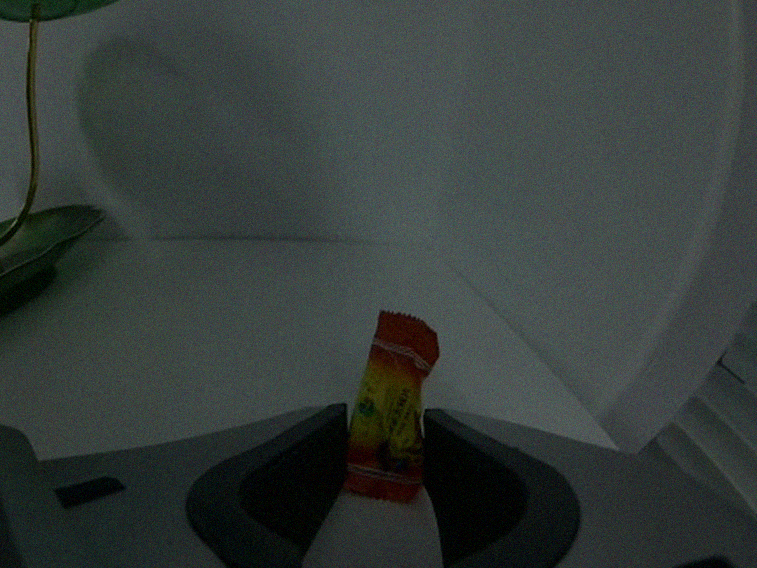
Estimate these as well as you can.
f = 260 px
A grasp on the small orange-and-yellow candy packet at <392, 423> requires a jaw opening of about 30 mm.
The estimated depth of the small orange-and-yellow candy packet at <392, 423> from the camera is 103 mm.
